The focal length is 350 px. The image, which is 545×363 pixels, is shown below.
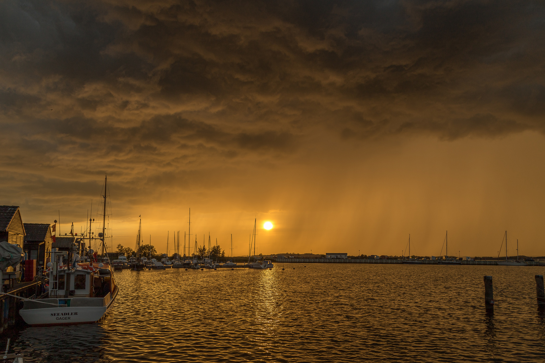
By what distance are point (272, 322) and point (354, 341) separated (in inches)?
412

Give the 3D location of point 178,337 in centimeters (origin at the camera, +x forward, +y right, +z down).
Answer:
(2933, -775, 1289)

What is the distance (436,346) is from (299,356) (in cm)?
1096

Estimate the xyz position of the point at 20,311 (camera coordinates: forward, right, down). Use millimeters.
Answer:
(29797, -21150, 10921)

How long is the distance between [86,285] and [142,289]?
37545 millimetres

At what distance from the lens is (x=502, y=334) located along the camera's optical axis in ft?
102

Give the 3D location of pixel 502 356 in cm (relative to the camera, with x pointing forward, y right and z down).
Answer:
(2475, 1607, 1222)

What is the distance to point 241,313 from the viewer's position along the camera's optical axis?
42.0 metres

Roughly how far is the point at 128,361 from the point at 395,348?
1893cm

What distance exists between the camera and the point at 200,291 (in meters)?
65.6

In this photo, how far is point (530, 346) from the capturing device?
2745 cm

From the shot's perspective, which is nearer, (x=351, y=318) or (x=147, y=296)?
(x=351, y=318)

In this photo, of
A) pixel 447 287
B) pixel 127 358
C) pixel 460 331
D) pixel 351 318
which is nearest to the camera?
pixel 127 358

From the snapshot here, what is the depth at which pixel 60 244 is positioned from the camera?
255 feet

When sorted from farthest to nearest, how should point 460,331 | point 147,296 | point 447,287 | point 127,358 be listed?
point 447,287 > point 147,296 > point 460,331 > point 127,358

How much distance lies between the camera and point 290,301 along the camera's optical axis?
52.8 metres

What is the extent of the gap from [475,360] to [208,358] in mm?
17866

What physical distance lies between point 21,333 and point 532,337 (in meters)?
42.7

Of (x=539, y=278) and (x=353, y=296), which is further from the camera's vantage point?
(x=353, y=296)

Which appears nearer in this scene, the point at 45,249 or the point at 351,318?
the point at 351,318

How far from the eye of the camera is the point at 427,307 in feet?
150

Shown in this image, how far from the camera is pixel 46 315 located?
29734 mm

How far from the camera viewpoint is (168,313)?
40781 mm
